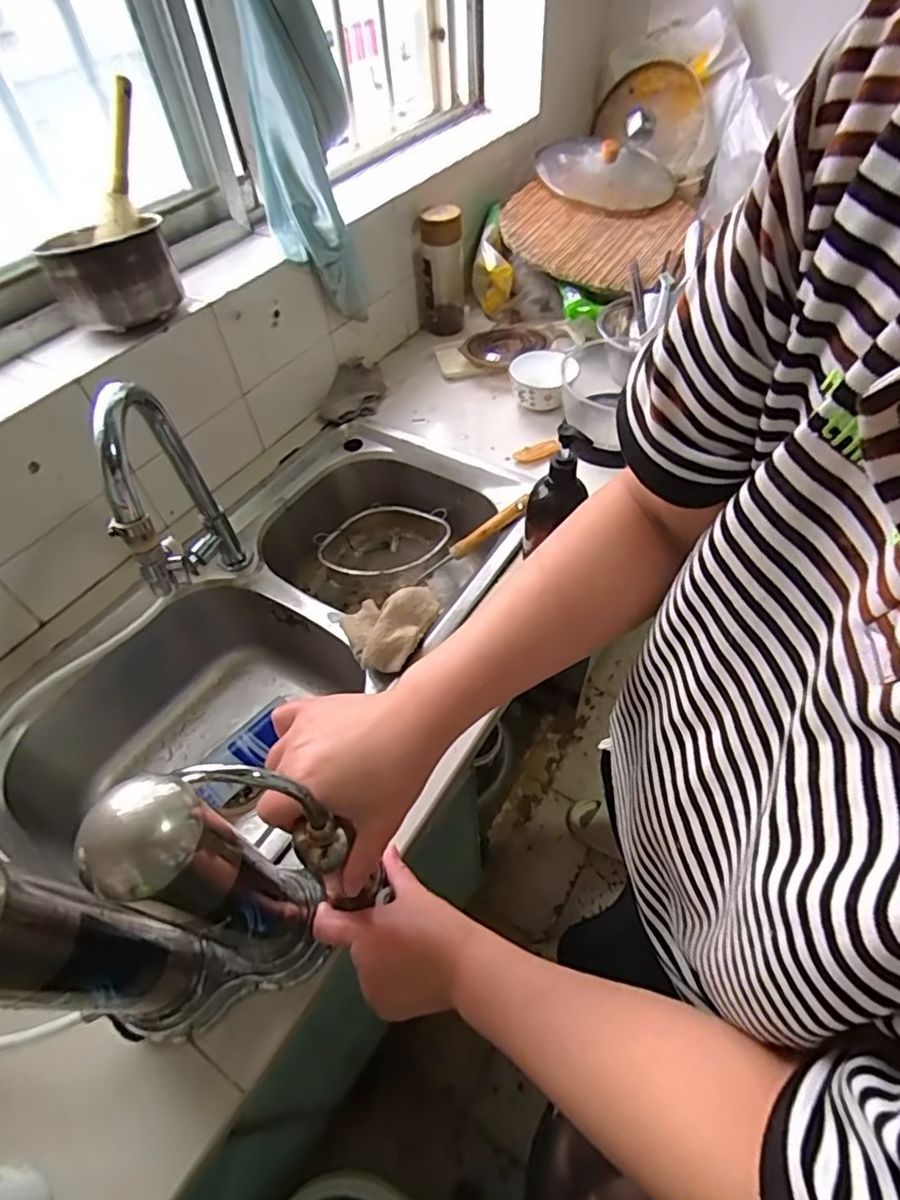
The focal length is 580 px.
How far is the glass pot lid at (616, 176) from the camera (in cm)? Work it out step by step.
Endpoints: (535, 164), (675, 187)
True size ≈ 29.1 cm
Size in the image = √((675 - 535)² + (187 - 164)²) = 142 px
Depth = focal length · true size / size in the image = 580 · 29.1 / 142 = 118.9 cm
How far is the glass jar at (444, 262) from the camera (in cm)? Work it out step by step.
Endpoints: (439, 205), (442, 336)
True size ≈ 24.5 cm
Size in the image = √((442 - 439)² + (336 - 205)²) = 131 px
Depth = focal length · true size / size in the image = 580 · 24.5 / 131 = 108.5 cm
